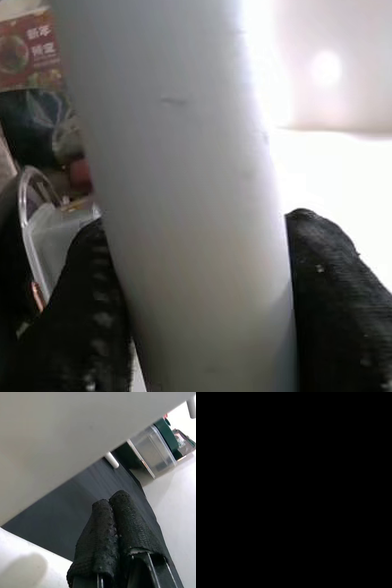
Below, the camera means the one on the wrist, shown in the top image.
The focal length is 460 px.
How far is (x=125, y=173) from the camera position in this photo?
64 millimetres

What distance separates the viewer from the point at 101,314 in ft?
0.212

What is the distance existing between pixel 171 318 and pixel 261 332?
0.013 meters

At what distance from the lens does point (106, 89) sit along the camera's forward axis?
62 millimetres

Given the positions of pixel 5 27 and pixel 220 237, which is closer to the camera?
pixel 220 237

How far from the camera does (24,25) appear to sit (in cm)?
107.8

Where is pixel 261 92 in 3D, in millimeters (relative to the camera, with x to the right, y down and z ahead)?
(9, -15, 66)

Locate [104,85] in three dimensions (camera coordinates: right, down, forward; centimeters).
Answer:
(-1.2, -1.5, 6.2)

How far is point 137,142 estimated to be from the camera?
0.062 meters

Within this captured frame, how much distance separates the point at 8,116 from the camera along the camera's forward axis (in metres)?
1.071

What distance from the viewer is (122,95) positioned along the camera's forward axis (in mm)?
61

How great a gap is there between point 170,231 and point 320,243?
2.7 cm

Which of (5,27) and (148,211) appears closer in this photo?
(148,211)

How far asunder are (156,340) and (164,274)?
0.012 m

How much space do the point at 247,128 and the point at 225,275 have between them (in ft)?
0.068

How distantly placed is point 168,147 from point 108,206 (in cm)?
1.4

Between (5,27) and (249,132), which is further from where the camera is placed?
(5,27)

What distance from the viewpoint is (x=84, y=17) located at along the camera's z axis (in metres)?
0.060

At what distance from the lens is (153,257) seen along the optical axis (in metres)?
0.066

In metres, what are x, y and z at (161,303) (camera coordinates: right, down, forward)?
(-0.005, 0.016, 0.067)

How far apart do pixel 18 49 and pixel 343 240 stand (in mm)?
1162
